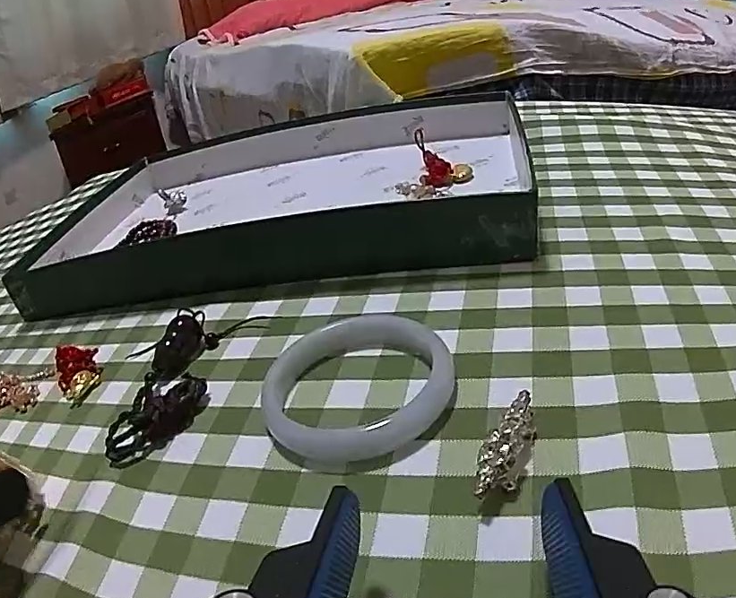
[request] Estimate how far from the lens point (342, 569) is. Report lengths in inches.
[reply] 3.7in
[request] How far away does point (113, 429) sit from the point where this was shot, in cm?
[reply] 19.9cm
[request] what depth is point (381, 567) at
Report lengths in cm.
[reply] 13.3cm
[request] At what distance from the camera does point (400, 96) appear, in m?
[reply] 0.648m
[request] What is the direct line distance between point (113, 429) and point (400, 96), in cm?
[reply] 55.6cm
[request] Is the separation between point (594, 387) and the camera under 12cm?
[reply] nope
